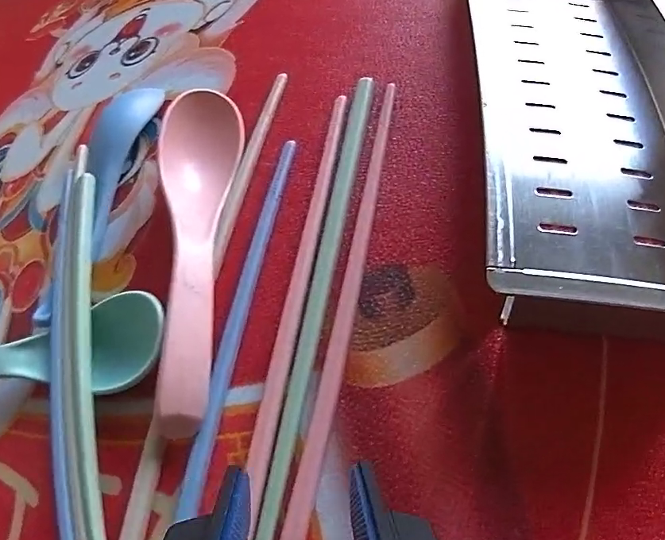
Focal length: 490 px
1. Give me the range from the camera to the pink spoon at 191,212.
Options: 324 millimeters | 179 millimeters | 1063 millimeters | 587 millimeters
179 millimeters
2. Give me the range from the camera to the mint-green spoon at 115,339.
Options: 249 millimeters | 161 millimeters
161 millimeters
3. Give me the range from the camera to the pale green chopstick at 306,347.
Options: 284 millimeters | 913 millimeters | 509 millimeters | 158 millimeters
158 millimeters
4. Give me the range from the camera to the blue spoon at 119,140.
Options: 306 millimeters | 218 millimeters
218 millimeters
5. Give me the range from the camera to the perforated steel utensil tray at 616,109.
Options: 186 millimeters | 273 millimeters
186 millimeters
